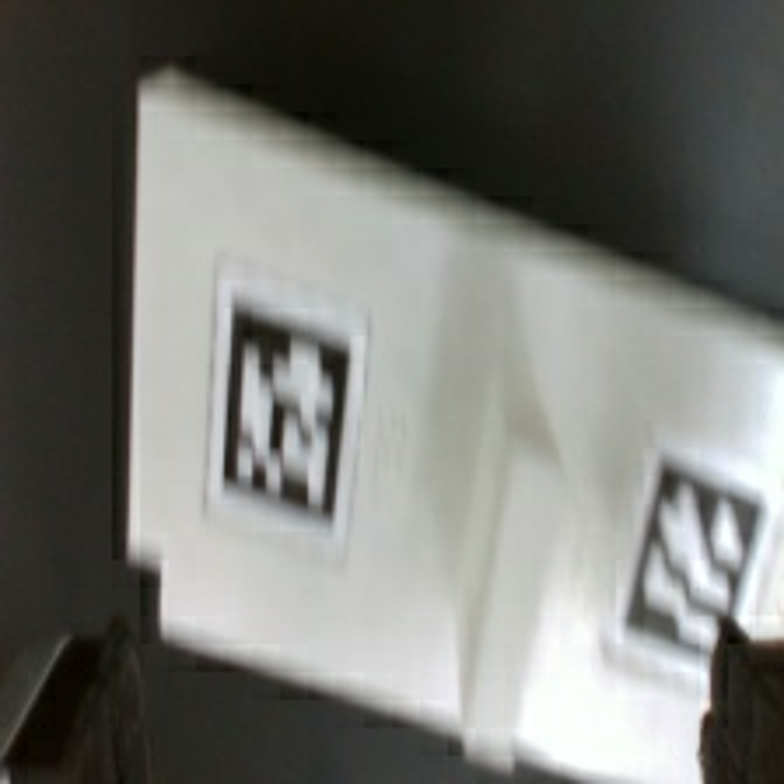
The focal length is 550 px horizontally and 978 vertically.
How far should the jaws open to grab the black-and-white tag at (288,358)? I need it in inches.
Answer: roughly 1.0 inches
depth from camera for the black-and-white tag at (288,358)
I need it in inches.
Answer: roughly 3.6 inches
